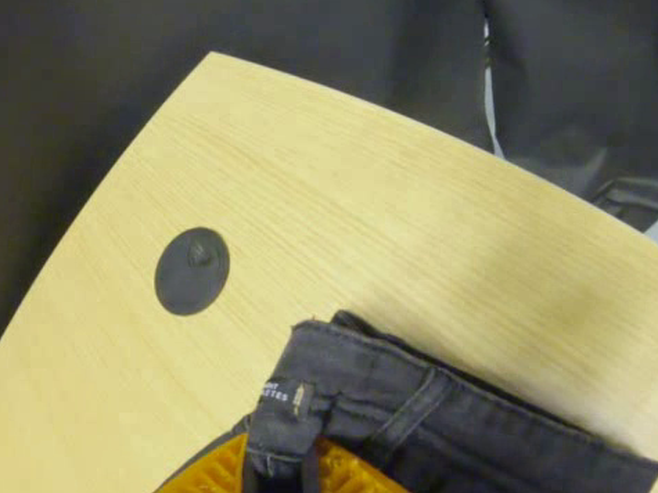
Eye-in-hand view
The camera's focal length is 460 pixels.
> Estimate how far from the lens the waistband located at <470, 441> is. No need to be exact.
14 centimeters.
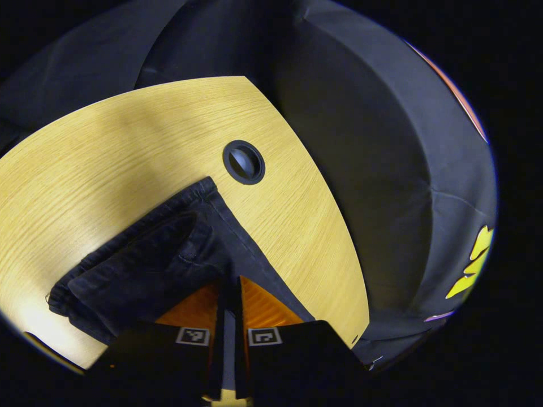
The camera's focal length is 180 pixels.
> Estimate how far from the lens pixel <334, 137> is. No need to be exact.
29 centimeters.
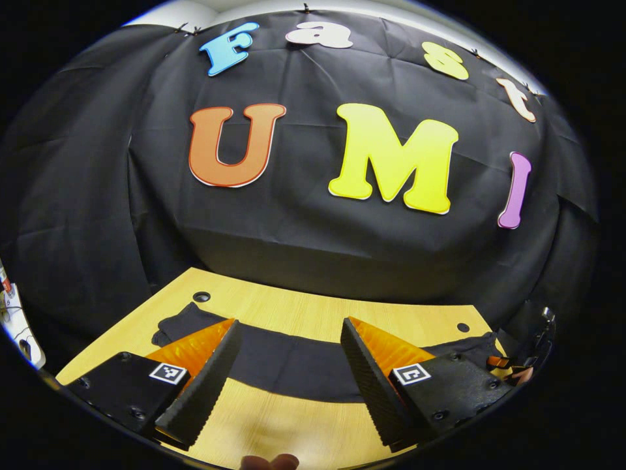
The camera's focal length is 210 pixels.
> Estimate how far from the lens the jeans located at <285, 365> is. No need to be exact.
35 centimeters.
